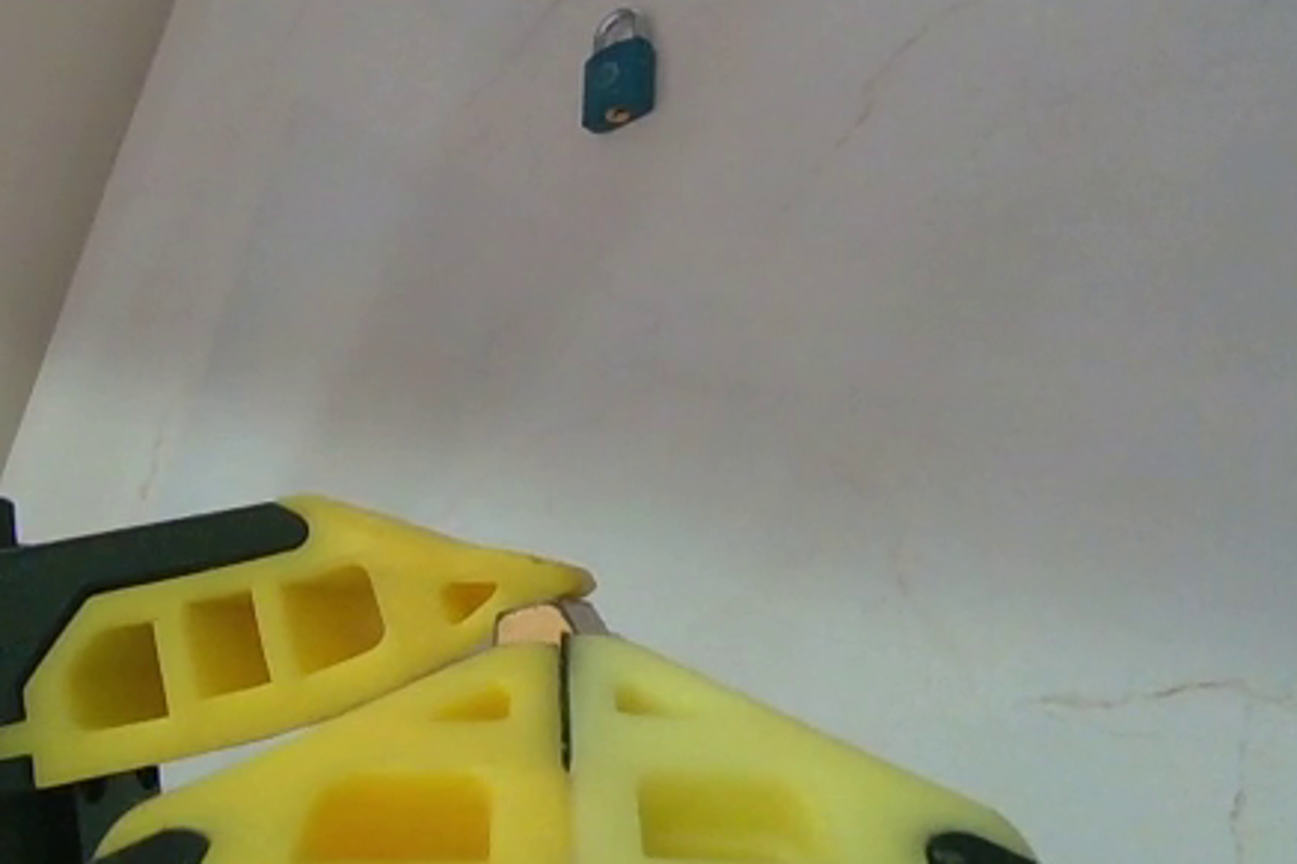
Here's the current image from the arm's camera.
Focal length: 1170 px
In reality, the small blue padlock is 0.024m wide.
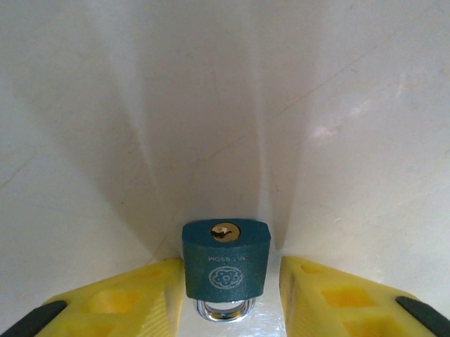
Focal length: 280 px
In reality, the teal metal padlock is 0.023m wide.
